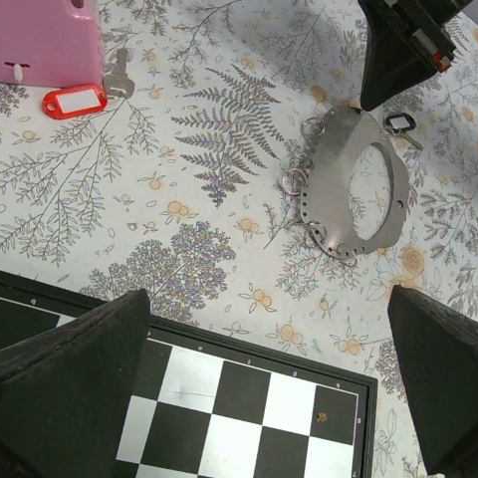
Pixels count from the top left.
Is the gripper going to be short of the tall pink metronome seen at (15, 35) even after moving 4 inches in the direction it points?
(A) No (B) Yes

(B)

Looking at this frame, should the TCP go left to align with the small dark oval clip seen at (397, 122)?
(A) Yes (B) No

(B)

How far is the thin silver metal key seen at (119, 75) in front of your fingers, counting only the direction they point?
(A) 10 inches (B) 6 inches

(A)

In this picture, how far from the camera is the small dark oval clip seen at (397, 122)?
(A) 10 inches (B) 19 inches

(B)

need to line the fingers up with the tall pink metronome seen at (15, 35), which way, left or right?
(A) right (B) left

(B)

